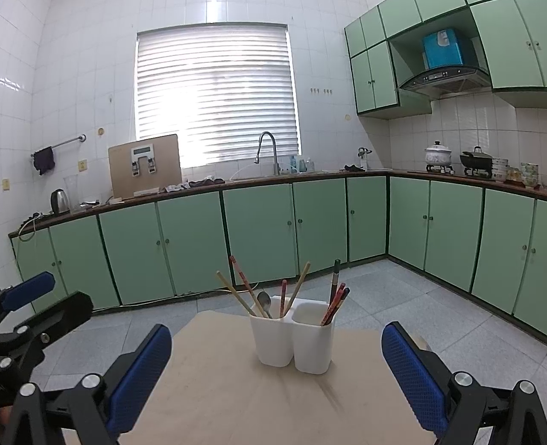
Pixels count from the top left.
The camera depth at pixel (195, 171) is 216 centimeters.
The distance from the camera to pixel (364, 157) exceeds that to pixel (230, 30) by 51 centimeters.
Measured point to point, pixel (321, 132) and pixel (260, 42) are 109 centimeters apart.
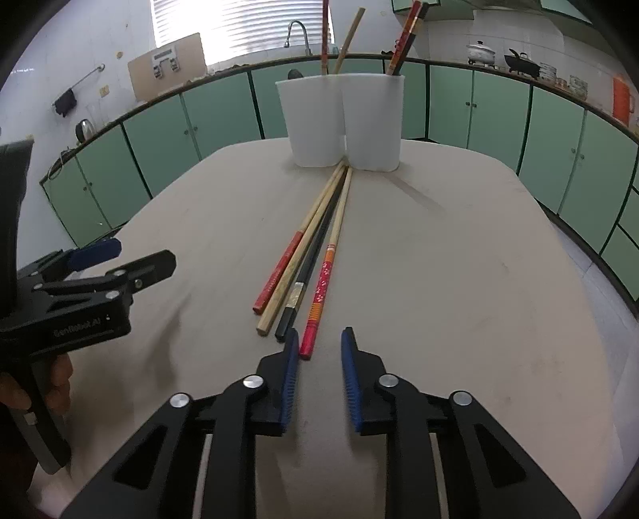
The camera depth at pixel (295, 256) is 18 centimeters.
The distance from the camera to pixel (290, 272) exceeds that to pixel (312, 430) by 7 centimeters.
Measured point to point, pixel (138, 188) and pixel (339, 97) are 170 centimeters apart.
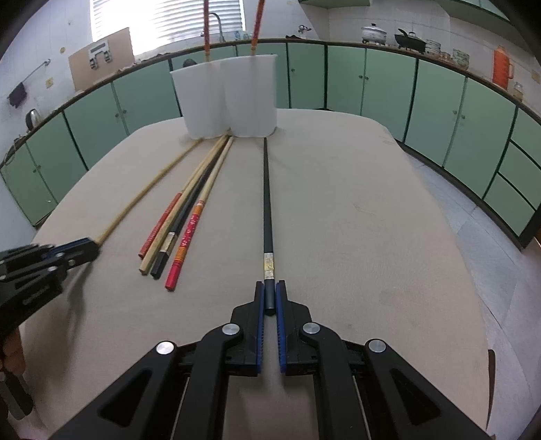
The camera depth at pixel (358, 63) is 130 centimeters.
Measured point to point, pixel (358, 63) and pixel (380, 166) are 175 centimeters apart.
